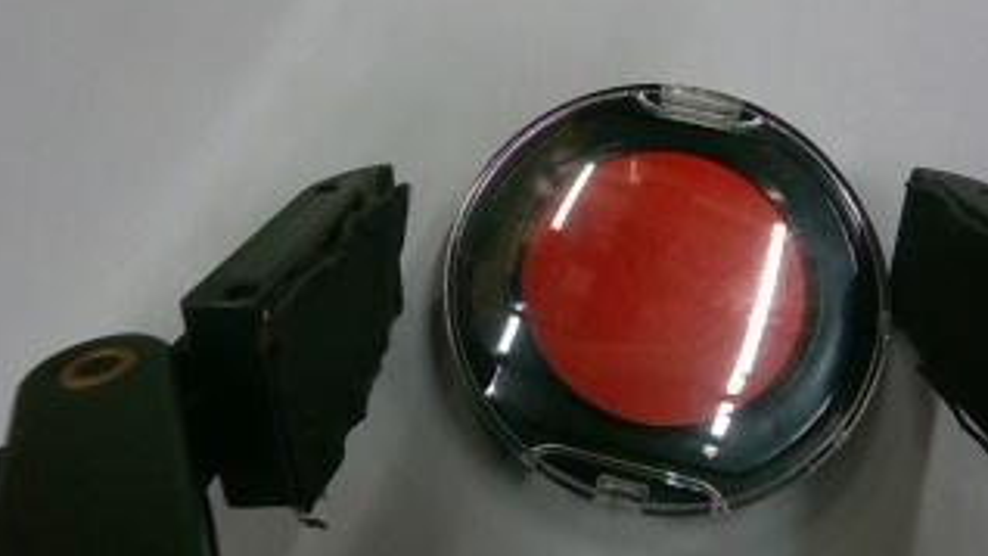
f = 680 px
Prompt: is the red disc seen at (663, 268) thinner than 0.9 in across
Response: nope

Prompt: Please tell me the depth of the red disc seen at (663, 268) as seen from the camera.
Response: I'd estimate 3.7 in.

